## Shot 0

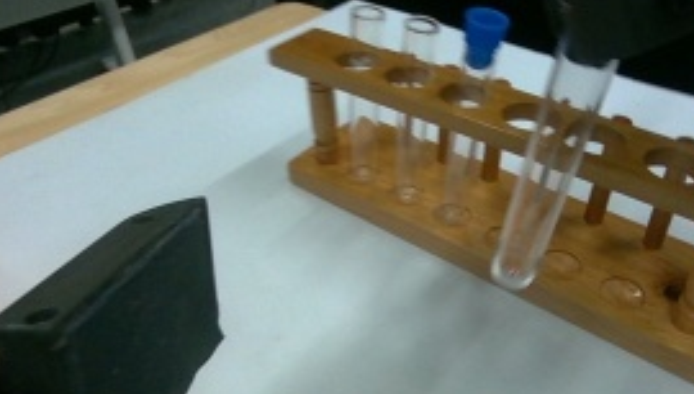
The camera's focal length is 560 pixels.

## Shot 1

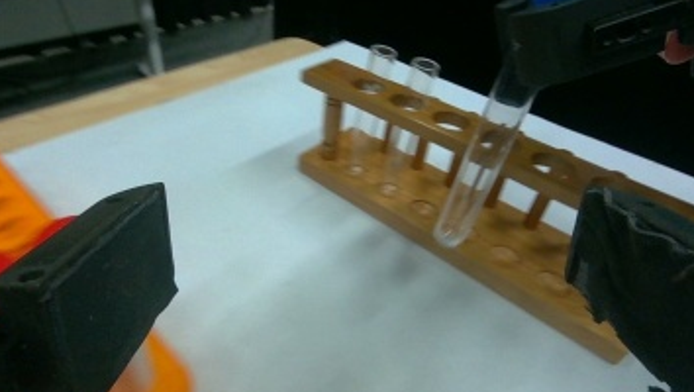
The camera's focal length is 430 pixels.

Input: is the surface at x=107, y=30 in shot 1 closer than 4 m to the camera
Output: yes
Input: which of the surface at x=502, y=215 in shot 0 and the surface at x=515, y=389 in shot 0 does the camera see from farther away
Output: surface at x=502, y=215 in shot 0
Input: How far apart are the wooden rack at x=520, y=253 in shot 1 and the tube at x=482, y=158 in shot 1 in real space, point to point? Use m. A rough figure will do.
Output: 0.14
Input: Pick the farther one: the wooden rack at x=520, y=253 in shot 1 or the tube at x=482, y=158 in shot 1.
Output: wooden rack
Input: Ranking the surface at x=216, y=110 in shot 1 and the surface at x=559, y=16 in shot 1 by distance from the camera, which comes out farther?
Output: surface at x=216, y=110 in shot 1
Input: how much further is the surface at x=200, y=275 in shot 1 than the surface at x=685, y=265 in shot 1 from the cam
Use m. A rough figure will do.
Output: 0.19
